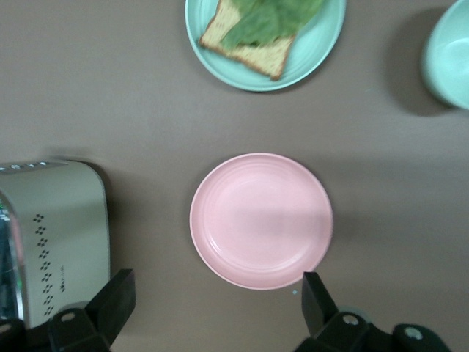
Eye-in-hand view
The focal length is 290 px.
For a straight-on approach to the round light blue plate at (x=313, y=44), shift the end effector 111 mm to the right and 220 mm up.
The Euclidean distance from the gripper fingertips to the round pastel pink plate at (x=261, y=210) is 256 mm.
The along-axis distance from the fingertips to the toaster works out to 152 mm.
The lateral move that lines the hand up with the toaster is 195 mm to the left.
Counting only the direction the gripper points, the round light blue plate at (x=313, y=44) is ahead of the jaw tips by 228 mm.
